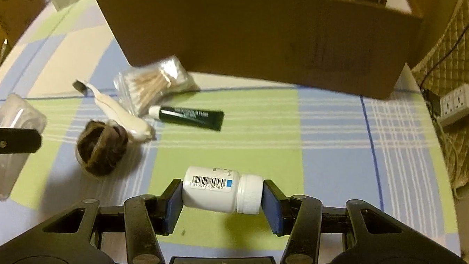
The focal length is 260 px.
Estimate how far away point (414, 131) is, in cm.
22.9
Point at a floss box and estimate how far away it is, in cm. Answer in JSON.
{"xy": [18, 115], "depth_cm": 16.3}
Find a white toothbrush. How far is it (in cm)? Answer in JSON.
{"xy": [115, 111], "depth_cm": 28.9}
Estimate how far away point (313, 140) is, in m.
0.25
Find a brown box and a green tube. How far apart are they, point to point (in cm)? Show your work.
Brown box: at (257, 35), depth ≈ 23.9 cm
Green tube: at (191, 117), depth ≈ 27.4 cm
Offset in the image plane ≈ 10.2 cm
Depth offset = 27.4 - 23.9 = 3.5 cm
Distance = √(offset in the image plane² + depth offset²) = √(10.2² + 3.5²) = 10.8 cm
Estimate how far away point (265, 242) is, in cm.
20.0
